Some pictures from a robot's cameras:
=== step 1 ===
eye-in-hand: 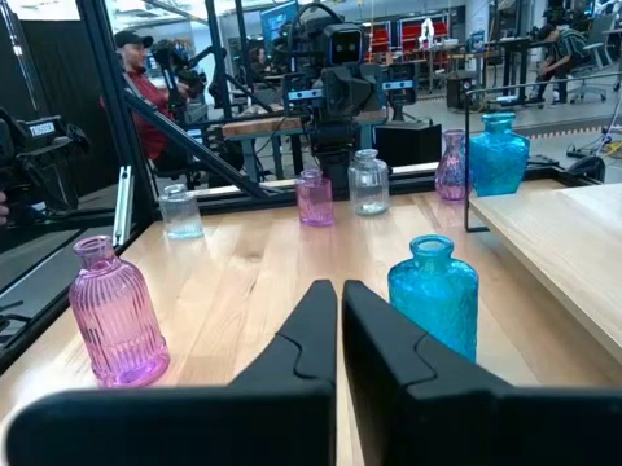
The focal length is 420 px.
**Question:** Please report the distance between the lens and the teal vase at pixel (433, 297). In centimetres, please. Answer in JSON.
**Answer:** {"value_cm": 27.9}

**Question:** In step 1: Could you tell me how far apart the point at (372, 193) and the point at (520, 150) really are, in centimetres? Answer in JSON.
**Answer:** {"value_cm": 20.8}

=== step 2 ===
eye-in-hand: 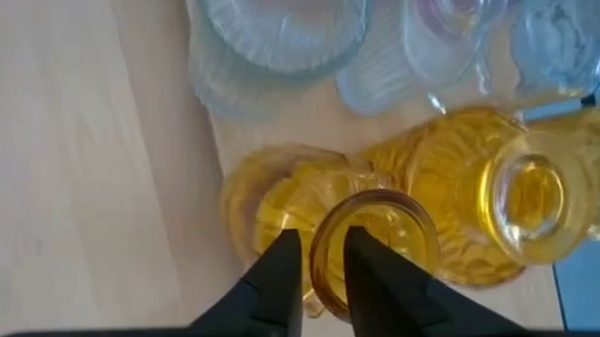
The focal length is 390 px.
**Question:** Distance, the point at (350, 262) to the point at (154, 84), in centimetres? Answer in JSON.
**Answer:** {"value_cm": 18.2}

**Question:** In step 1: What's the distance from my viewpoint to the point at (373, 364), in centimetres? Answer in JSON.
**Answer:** {"value_cm": 7.4}

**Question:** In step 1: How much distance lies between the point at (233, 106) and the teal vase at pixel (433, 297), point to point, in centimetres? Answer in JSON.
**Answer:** {"value_cm": 218.7}

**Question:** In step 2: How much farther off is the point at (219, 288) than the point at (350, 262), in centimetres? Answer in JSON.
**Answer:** {"value_cm": 13.9}

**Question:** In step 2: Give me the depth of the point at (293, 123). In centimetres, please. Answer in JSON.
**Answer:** {"value_cm": 20.9}

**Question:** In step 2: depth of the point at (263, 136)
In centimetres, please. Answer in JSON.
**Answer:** {"value_cm": 20.4}

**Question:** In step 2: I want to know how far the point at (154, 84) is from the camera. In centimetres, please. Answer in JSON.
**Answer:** {"value_cm": 23.0}

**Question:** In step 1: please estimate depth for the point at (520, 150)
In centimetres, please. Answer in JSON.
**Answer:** {"value_cm": 57.5}

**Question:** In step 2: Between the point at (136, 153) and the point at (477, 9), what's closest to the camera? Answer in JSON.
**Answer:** {"value": "point at (477, 9)"}

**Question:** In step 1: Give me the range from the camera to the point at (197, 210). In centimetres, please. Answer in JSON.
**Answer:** {"value_cm": 67.0}

